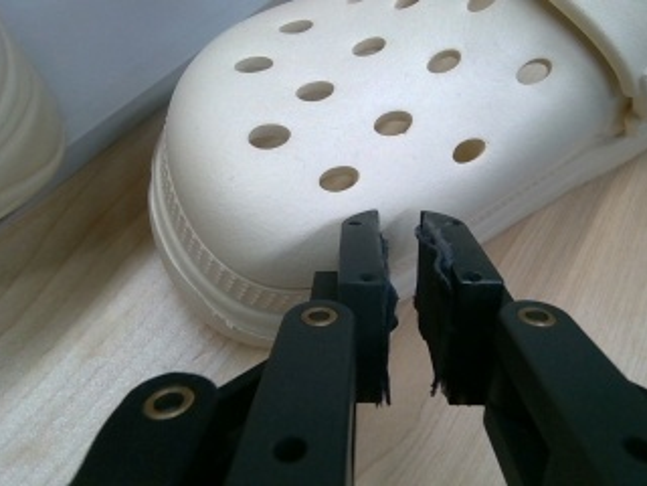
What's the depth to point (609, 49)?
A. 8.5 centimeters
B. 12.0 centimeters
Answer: B
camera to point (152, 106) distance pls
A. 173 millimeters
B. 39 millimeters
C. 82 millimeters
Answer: A
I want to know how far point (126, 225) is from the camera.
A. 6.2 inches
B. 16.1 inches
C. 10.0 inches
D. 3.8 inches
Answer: A
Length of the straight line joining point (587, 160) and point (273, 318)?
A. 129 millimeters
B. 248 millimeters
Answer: A
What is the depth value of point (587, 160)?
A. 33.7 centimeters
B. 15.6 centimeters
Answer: B
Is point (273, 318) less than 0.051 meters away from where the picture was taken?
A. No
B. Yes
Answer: A
